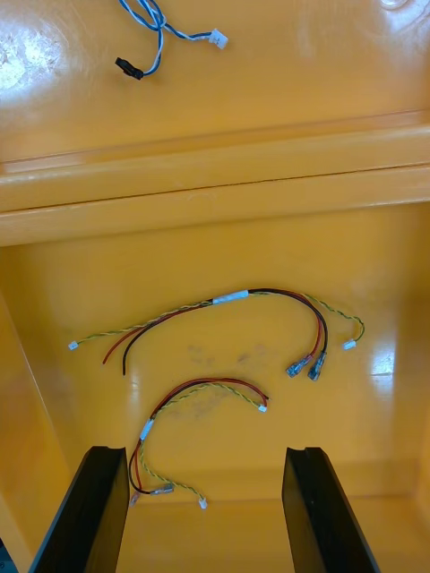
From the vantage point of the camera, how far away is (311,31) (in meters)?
0.175

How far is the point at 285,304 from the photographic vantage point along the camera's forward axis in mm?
234

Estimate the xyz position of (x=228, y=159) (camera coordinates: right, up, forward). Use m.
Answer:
(0.009, 0.050, 0.140)

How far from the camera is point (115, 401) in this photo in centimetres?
27.3

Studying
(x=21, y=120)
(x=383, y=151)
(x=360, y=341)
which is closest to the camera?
(x=383, y=151)

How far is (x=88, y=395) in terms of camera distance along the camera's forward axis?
27.2 centimetres

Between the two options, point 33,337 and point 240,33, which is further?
point 33,337

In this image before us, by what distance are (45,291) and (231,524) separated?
0.809ft

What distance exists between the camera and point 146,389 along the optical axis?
267mm

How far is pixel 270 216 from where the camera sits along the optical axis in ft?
0.486

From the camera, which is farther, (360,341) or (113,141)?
(360,341)

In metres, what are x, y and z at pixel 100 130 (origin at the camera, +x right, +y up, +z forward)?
(-0.059, 0.087, 0.196)

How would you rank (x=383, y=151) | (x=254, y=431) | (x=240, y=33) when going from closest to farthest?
(x=383, y=151) < (x=240, y=33) < (x=254, y=431)

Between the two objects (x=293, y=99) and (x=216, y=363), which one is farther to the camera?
(x=216, y=363)

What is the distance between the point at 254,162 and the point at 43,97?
13.2 cm

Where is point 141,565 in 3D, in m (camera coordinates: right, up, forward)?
(-0.053, -0.222, 0.278)

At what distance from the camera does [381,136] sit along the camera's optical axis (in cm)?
13.4

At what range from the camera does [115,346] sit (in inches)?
9.97

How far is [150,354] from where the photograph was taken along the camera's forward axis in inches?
10.02

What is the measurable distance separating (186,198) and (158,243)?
0.259 feet

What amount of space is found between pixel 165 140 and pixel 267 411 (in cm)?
20.4

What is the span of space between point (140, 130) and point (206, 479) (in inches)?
10.93

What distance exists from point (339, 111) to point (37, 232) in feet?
0.543
